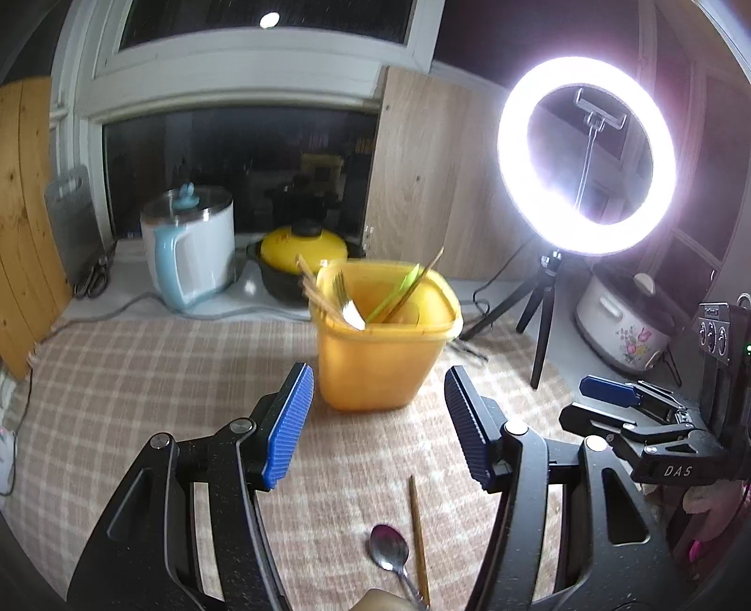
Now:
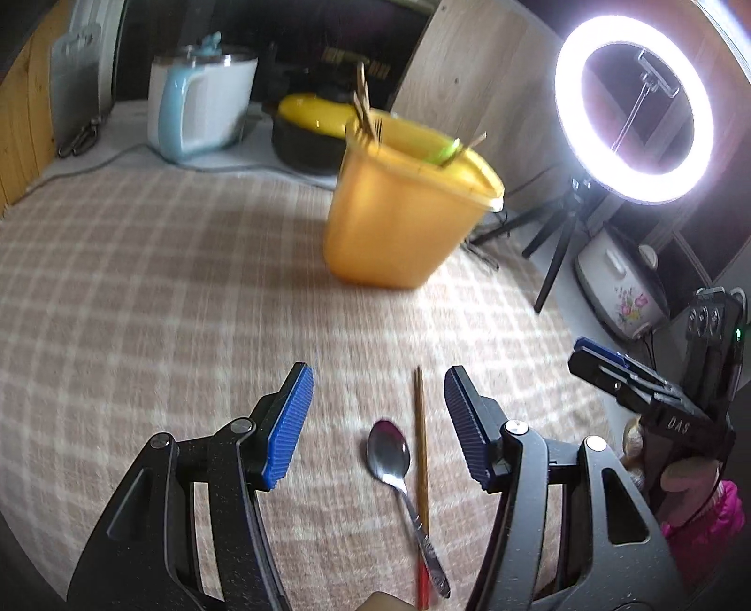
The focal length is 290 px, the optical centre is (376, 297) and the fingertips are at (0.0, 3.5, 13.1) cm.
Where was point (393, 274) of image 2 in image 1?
[383, 398]
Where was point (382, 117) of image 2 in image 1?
[342, 265]
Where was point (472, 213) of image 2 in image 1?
[432, 346]
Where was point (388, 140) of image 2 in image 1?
[354, 283]
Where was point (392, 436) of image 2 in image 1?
[391, 535]
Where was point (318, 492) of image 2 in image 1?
[334, 579]
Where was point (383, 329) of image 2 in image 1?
[378, 449]
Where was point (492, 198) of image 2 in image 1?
[446, 331]
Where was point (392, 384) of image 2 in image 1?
[389, 494]
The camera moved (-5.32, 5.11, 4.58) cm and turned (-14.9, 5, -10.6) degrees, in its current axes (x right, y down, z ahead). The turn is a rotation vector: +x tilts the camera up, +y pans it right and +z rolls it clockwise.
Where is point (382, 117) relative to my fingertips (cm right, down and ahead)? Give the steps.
In image 1: (342, 265)
Lens distortion: too large to triangulate
Depth ≈ 23.7 cm
Right of the camera ≈ 0.5 cm
Down from the camera ≈ -17.0 cm
From the fingertips = (right, down, depth) - fingertips = (0.5, -17.0, 23.7) - (0.0, 3.5, 13.1) = (0.5, -20.5, 10.6) cm
Between the fingers? no
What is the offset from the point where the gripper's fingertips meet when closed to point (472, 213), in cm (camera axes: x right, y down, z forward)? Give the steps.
In image 1: (432, 346)
Lens distortion: too large to triangulate
Depth ≈ 22.1 cm
Right of the camera ≈ 7.8 cm
Down from the camera ≈ -6.8 cm
From the fingertips = (right, down, depth) - fingertips = (7.8, -6.8, 22.1) - (0.0, 3.5, 13.1) = (7.8, -10.3, 9.0) cm
Between the fingers? no
